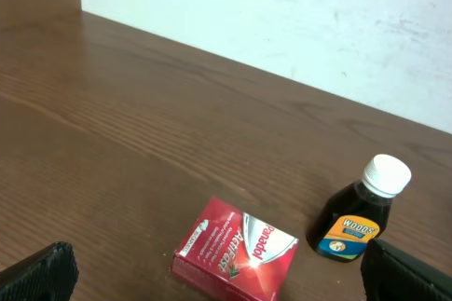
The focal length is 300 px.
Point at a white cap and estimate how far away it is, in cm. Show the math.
Position in the image: (387, 175)
Opposite edges: (374, 193), (397, 159)
Size in pixels = √((397 - 374)² + (193 - 159)²) = 41 px
True size ≈ 3.3 cm
Distance = focal length · true size / size in pixels = 300 · 3.3 / 41 = 24.1 cm
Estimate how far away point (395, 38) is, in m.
0.503
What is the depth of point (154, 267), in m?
0.254
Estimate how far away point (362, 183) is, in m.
0.245
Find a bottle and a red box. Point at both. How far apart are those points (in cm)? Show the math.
Bottle: pixel (351, 222), depth ≈ 25.9 cm
Red box: pixel (233, 254), depth ≈ 24.1 cm
Gap in the image plane ≈ 10.5 cm
Depth gap = 25.9 - 24.1 = 1.8 cm
Straight-line distance = √(gap in the image plane² + depth gap²) = √(10.5² + 1.8²) = 10.7 cm
